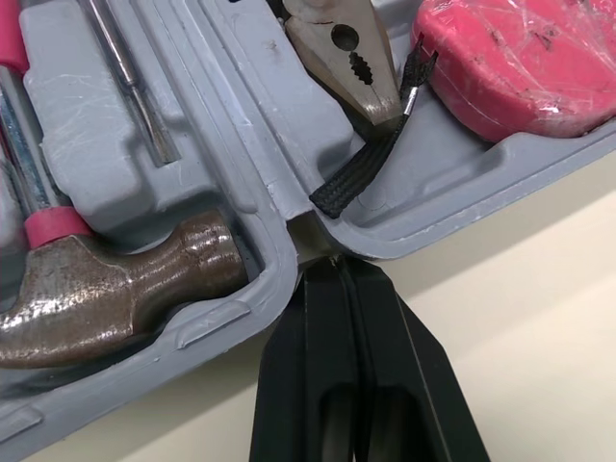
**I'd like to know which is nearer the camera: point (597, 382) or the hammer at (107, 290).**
The hammer at (107, 290).

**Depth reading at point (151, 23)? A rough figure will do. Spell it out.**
Nine centimetres.

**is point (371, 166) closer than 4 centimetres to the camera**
No.

